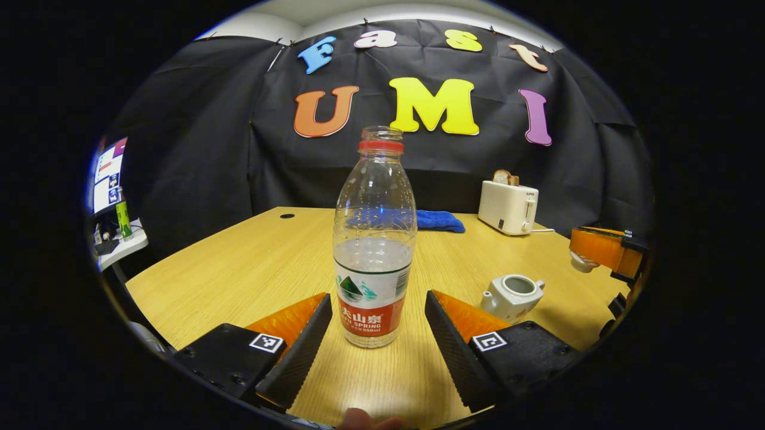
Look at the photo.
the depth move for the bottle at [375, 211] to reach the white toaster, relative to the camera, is farther
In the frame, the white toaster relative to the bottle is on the right.
